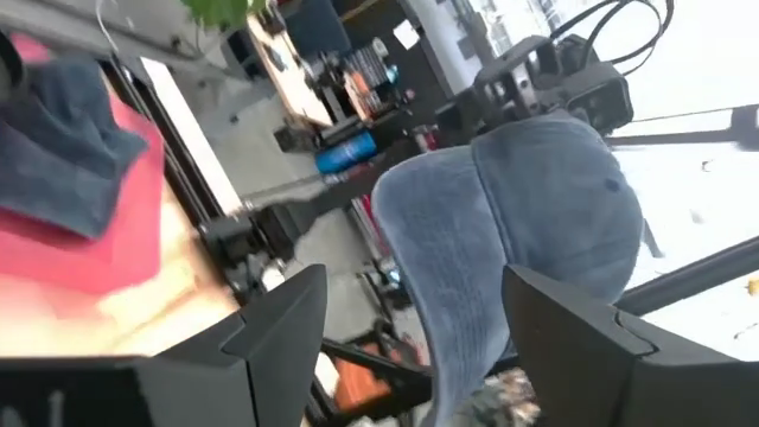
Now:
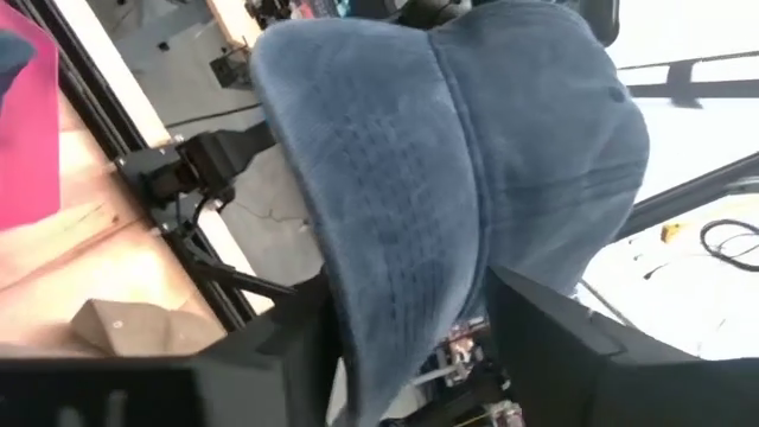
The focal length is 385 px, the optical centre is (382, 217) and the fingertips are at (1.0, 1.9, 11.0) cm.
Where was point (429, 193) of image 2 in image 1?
[474, 275]
